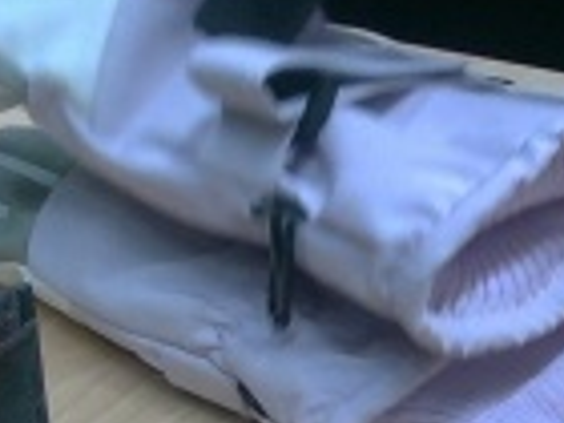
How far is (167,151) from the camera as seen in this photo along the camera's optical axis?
0.219m

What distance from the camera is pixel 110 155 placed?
0.224 m

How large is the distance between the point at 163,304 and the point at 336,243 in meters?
0.060

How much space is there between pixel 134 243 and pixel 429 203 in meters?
0.099

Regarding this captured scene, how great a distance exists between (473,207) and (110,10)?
0.110 meters

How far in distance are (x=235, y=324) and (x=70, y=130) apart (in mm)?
65

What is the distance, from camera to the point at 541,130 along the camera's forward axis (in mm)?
181

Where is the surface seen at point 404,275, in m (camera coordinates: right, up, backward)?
(0.024, -0.012, -0.166)

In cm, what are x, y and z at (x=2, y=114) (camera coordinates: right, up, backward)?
(-14.0, 4.8, -46.9)

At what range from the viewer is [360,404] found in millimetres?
175

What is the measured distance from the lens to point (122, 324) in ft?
0.757

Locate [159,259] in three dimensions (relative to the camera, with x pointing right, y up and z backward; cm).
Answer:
(-3.2, -1.3, -23.6)

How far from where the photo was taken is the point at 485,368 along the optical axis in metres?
0.193

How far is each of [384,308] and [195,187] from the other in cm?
6.0

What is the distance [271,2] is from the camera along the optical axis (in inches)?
8.38

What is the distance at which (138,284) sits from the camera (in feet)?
0.755

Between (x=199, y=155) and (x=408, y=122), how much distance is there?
0.050m

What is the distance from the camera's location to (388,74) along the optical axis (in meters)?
0.202
